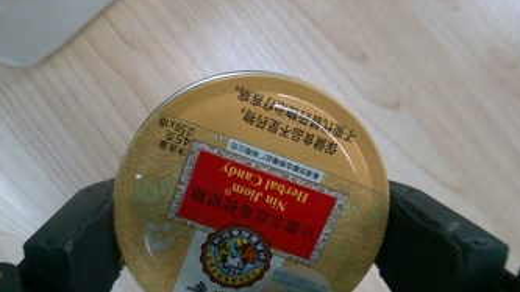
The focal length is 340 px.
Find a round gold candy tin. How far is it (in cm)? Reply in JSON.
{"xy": [252, 185], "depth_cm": 8.0}
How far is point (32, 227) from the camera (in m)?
0.193
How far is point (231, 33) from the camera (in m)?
0.184
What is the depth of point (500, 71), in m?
0.191
